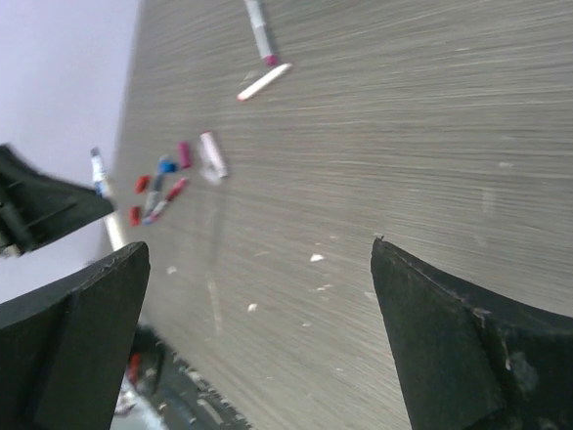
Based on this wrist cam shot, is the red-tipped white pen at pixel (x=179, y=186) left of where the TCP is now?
yes
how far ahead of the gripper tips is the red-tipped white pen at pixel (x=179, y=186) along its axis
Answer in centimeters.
29.3
